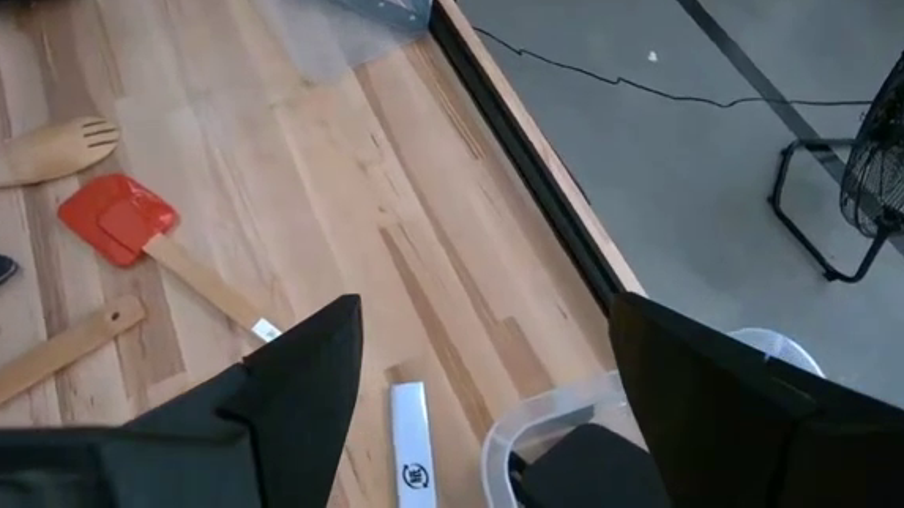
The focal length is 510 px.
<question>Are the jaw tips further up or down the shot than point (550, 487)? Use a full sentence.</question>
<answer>In the shot, the jaw tips appear further up.</answer>
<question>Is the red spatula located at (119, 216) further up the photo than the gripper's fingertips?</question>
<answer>Yes.</answer>
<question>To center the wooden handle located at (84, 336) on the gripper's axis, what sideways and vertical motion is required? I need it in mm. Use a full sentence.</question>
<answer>The in-plane displacement from the gripper axis to the wooden handle located at (84, 336) amounts to 288 mm left and 161 mm down.</answer>
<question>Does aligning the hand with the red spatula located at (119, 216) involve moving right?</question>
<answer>No.</answer>
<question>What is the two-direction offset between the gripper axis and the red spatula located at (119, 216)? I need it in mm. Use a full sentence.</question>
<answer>In the end effector's frame, pointing the fingers straight at the red spatula located at (119, 216) calls for a shift of 288 mm left and 89 mm down.</answer>
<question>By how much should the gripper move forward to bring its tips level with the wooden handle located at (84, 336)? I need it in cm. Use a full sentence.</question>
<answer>The along-axis distance from the fingertips to the wooden handle located at (84, 336) works out to 23.5 cm.</answer>
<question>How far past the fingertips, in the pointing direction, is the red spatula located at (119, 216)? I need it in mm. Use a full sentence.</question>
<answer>The forward offset of the red spatula located at (119, 216) from the gripper's fingertips along the tool axis is 307 mm.</answer>
